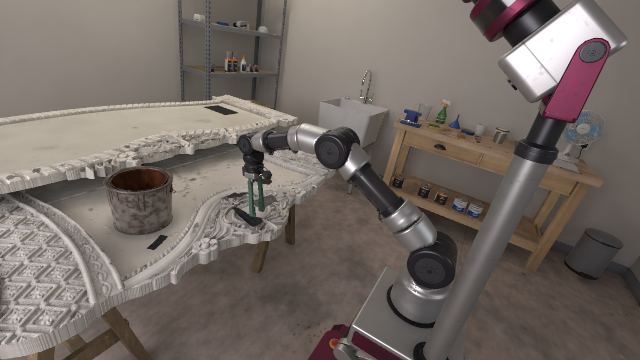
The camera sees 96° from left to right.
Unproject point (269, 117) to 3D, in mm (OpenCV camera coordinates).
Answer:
(-371, -459, 2133)

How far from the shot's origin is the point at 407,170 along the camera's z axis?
129.25 inches

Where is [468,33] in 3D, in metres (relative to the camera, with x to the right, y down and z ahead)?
(1.338, -1.320, 2.620)

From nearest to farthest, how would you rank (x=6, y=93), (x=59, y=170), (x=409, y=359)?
1. (x=409, y=359)
2. (x=59, y=170)
3. (x=6, y=93)

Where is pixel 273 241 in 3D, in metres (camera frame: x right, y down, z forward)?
(-0.351, 0.464, 2.195)

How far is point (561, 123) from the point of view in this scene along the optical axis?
17.43 inches

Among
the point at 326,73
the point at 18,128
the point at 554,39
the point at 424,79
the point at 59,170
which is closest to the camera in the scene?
the point at 554,39

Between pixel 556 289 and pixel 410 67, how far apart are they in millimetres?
2298

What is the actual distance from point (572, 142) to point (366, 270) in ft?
6.425

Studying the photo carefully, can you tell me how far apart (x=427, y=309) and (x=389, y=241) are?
5.580 ft

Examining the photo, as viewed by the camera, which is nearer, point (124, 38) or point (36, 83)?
point (36, 83)

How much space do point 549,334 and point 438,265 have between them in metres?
1.772

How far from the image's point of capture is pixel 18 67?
1942mm

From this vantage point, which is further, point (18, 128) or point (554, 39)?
point (18, 128)

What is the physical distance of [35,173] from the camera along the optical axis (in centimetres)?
98.0

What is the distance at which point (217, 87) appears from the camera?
3396 millimetres

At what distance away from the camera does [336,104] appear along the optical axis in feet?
10.669

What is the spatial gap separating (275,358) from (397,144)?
196.1cm

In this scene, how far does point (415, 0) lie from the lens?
2750mm

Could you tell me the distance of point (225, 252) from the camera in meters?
2.004

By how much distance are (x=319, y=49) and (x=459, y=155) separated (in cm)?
199.8

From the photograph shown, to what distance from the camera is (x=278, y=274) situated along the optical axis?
1.906 m

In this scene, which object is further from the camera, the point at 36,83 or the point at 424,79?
the point at 424,79
